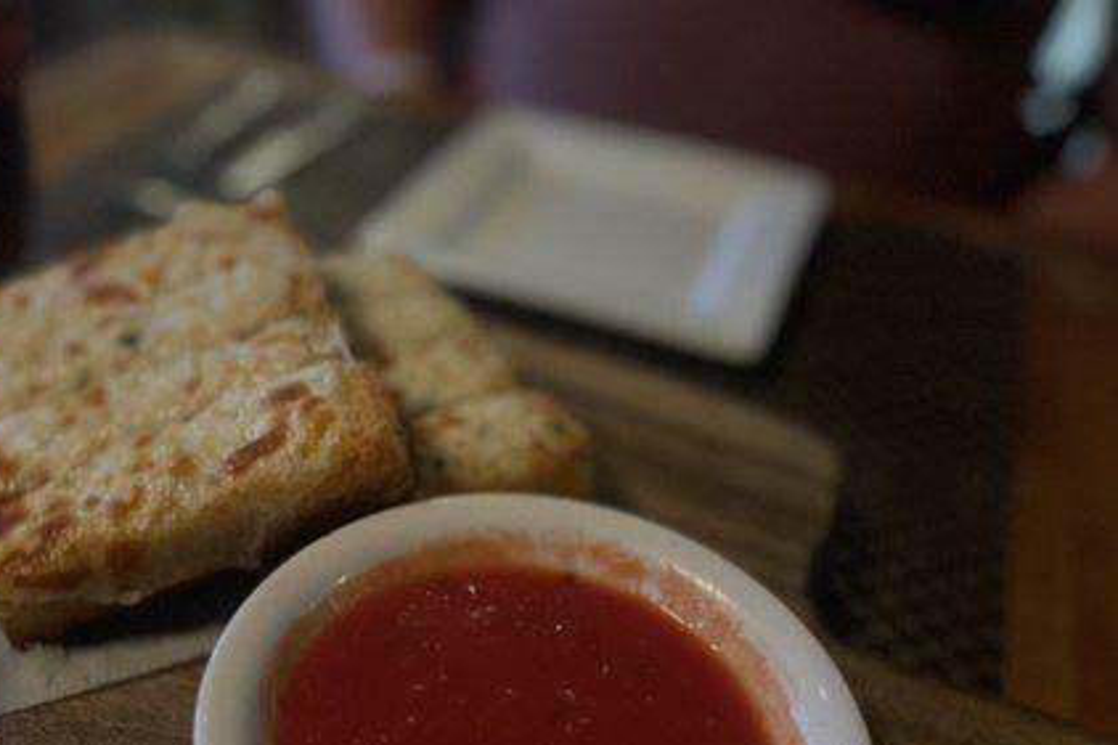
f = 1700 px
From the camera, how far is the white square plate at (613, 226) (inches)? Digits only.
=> 21.2
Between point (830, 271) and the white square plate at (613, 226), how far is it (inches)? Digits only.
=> 2.7
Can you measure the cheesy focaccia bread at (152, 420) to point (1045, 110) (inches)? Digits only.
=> 17.0
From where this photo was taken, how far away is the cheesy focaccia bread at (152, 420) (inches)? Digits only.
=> 14.0
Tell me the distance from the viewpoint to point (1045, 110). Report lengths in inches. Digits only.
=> 25.2
